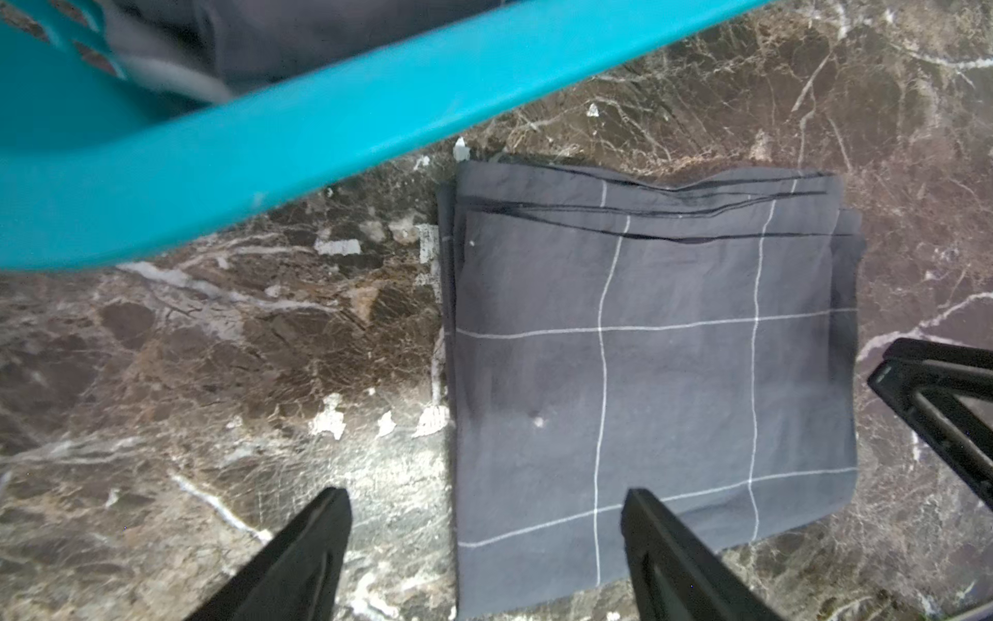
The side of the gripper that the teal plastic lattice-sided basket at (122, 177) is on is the left.
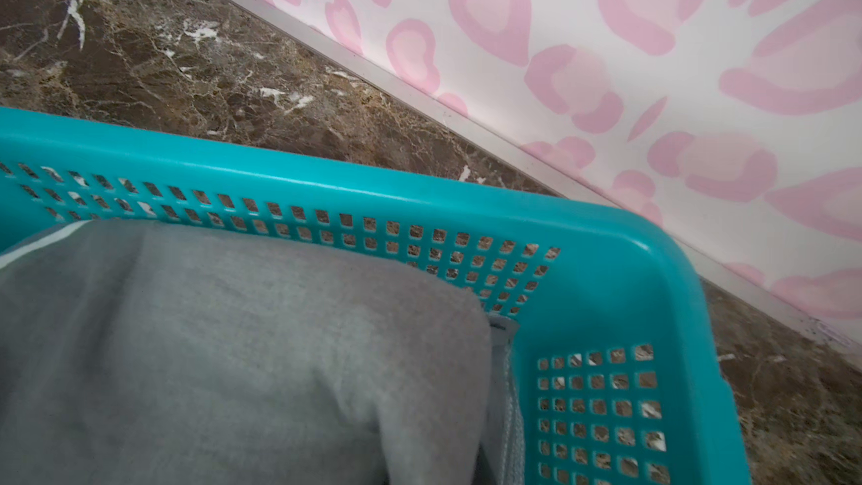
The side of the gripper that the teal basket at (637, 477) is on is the right.
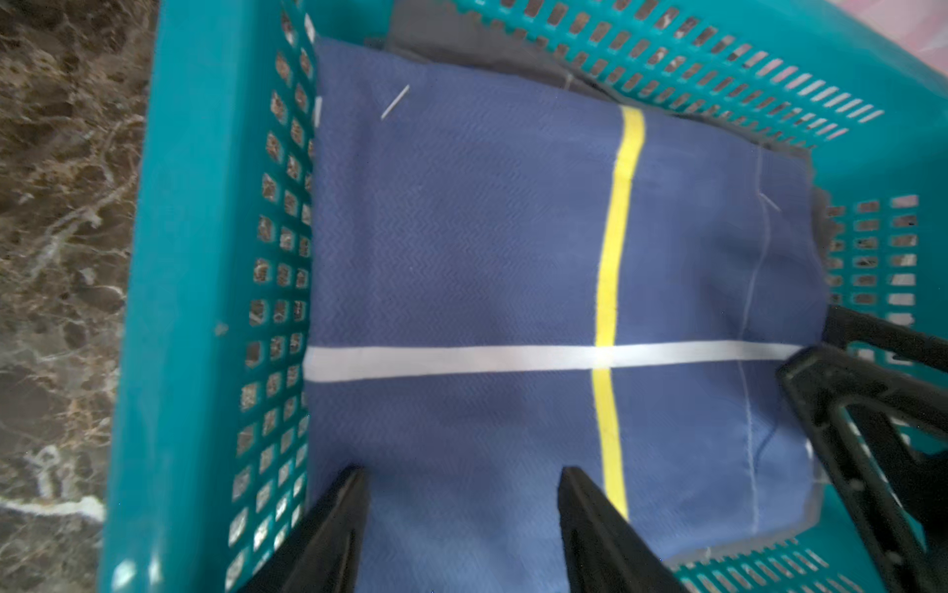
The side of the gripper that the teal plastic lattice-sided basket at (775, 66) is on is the right.
